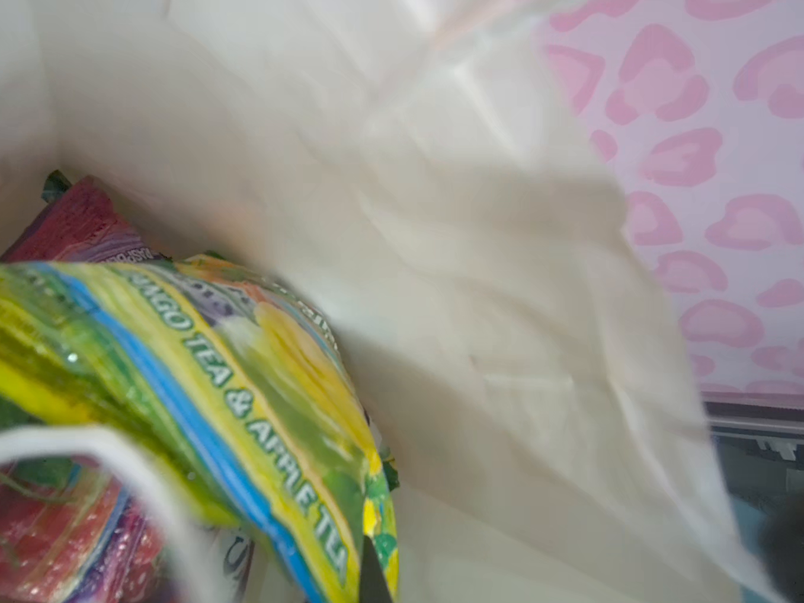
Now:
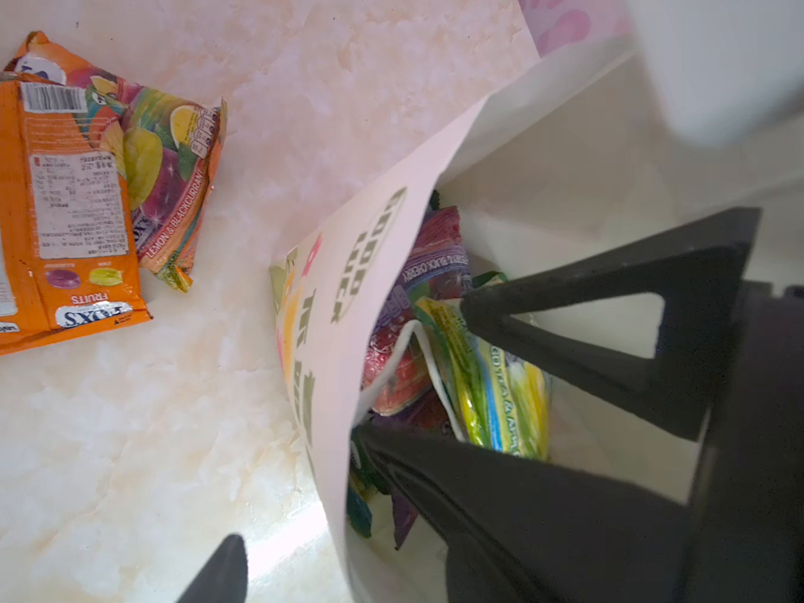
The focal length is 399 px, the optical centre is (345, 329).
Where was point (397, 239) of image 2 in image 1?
moved
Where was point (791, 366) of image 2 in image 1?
moved
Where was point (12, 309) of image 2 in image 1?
out of view
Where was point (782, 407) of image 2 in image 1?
moved
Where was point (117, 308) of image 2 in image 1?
out of view
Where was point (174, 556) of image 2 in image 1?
out of view
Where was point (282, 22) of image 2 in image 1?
out of view
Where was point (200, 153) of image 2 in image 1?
out of view
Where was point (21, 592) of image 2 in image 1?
out of view
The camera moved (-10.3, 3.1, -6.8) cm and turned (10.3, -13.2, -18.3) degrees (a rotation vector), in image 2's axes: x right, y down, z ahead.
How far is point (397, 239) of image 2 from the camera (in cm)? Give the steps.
In image 1: it moved, so can't triangulate
Estimated depth: about 8.4 cm
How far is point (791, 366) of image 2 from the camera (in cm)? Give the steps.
In image 1: it moved, so can't triangulate
Estimated depth: about 6.5 cm
